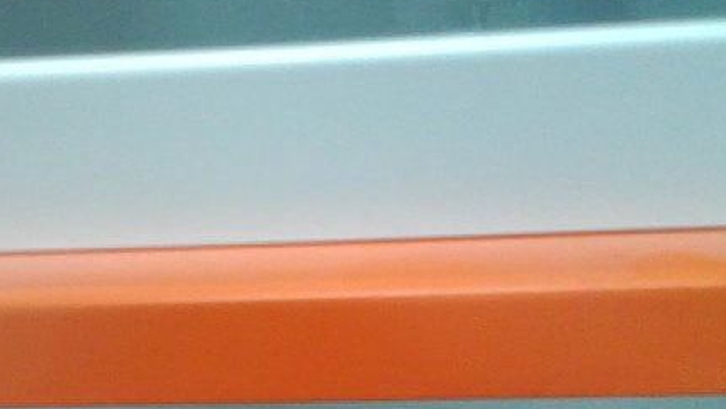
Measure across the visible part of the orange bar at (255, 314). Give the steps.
Real size ~ 3.1 cm
Endpoints: (253, 246), (258, 401)
Size in the image = sqrt((258 - 253)**2 + (401 - 246)**2) = 155 px
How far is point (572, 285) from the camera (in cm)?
14.7
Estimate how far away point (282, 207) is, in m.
0.162
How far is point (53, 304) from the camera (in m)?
0.151
